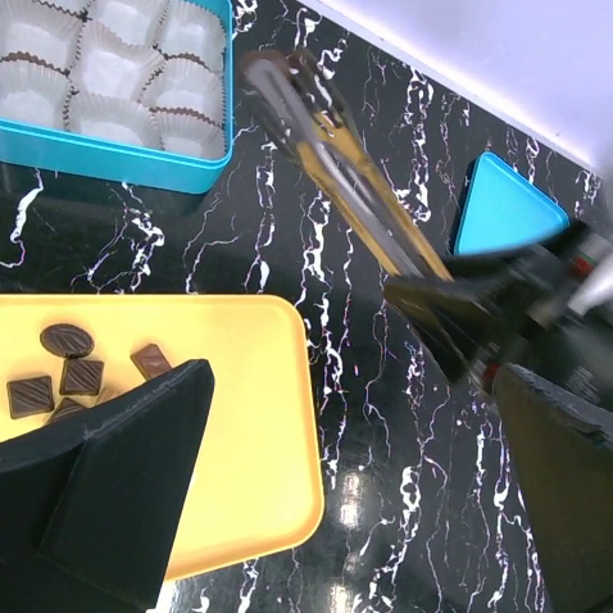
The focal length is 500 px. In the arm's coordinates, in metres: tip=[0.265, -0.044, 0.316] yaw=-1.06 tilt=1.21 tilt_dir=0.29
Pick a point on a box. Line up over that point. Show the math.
Box: pixel (87, 160)
Spot straight below the gripper: (160, 424)
Error right in the picture ≈ -0.084 m
Error up in the picture ≈ 0.200 m
Picture right, in the arm's axes = (cos(yaw), sin(yaw)) = (cos(-1.06), sin(-1.06)) = (0.489, -0.872)
Picture up, in the arm's axes = (-sin(yaw), cos(yaw)) = (0.872, 0.489)
Move = error right × picture right + error up × picture up = -0.084 × (0.489, -0.872) + 0.200 × (0.872, 0.489) = (0.133, 0.171) m
Goal = tip + move = (0.265, -0.044) + (0.133, 0.171) = (0.398, 0.127) m
Distance to move = √(0.133² + 0.171²) = 0.217 m
Already lined up (within 0.02 m)? 0.217 ≥ 0.02, so no
